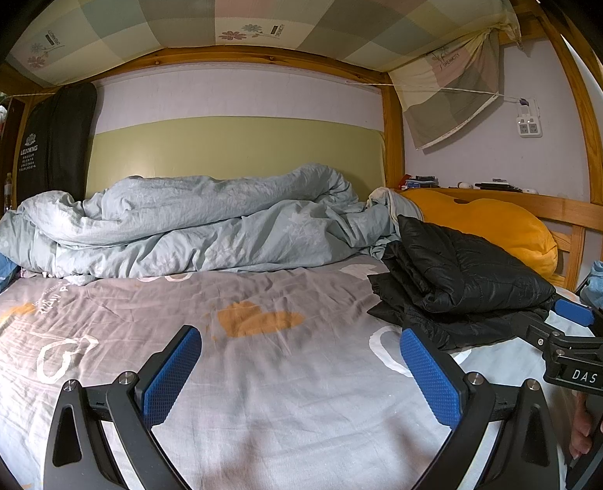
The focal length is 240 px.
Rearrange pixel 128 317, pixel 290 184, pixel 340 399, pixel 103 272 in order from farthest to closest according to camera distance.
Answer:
pixel 290 184 > pixel 103 272 > pixel 128 317 > pixel 340 399

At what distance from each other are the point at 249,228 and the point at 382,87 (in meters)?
1.10

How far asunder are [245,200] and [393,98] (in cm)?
103.1

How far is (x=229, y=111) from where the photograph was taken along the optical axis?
34.35 inches

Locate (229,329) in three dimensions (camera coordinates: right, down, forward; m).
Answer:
(-0.100, 0.116, 0.306)

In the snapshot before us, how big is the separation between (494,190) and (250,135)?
0.96 metres

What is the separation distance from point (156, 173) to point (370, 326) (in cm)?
93.3

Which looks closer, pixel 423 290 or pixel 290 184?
pixel 423 290

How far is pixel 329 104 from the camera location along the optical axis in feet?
3.33

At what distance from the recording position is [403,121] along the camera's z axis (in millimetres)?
1085

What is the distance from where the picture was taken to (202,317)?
33.2cm

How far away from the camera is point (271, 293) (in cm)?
43.4

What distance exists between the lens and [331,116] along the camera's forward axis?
3.376ft

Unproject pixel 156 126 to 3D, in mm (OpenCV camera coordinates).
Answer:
(-598, -500, 776)

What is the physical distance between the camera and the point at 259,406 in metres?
0.18

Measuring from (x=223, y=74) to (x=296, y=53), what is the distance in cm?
34.4

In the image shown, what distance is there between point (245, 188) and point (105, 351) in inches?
20.83

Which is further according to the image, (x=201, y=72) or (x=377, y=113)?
(x=377, y=113)

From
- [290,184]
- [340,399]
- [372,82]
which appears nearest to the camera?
[340,399]

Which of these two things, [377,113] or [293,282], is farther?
[377,113]

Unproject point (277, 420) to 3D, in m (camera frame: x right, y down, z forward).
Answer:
(-0.020, 0.148, 0.162)

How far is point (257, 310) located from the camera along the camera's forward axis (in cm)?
36.6

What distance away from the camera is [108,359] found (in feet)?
0.65
